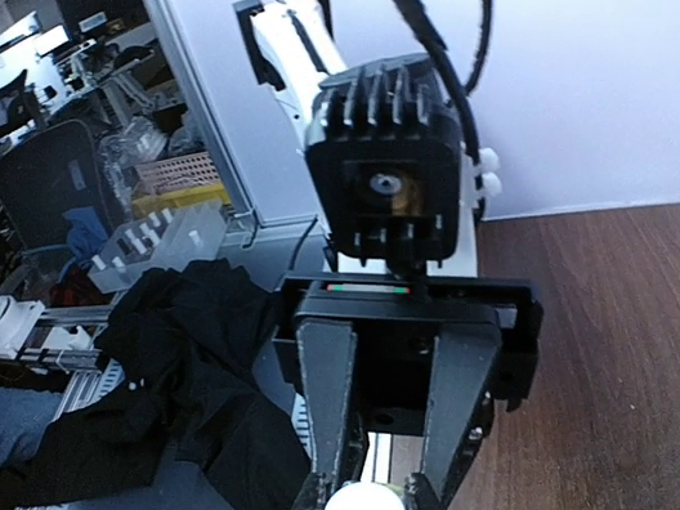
Work out how far the spot at (0, 255) is from the camera's viewpoint.
[a] 503.5 centimetres
[b] 239.7 centimetres
Answer:
b
Could you check if the spot at (165, 247) is closer to the camera than 60 centimetres?
[a] Yes
[b] No
Answer:
b
Compute the depth of the spot at (277, 175) in camera coordinates.
[a] 23.5 centimetres
[b] 77.5 centimetres
[c] 42.7 centimetres
[d] 13.0 centimetres
Answer:
b
From where the camera stands, is the spot at (537, 505) or the spot at (233, 227) closer?
[a] the spot at (233, 227)
[b] the spot at (537, 505)
Answer:
b
Tell me how far into the scene the spot at (151, 129) sits, measured from the camera.
[a] 92.4 centimetres
[b] 56.9 centimetres
[c] 243.6 centimetres
[d] 150.0 centimetres
Answer:
a
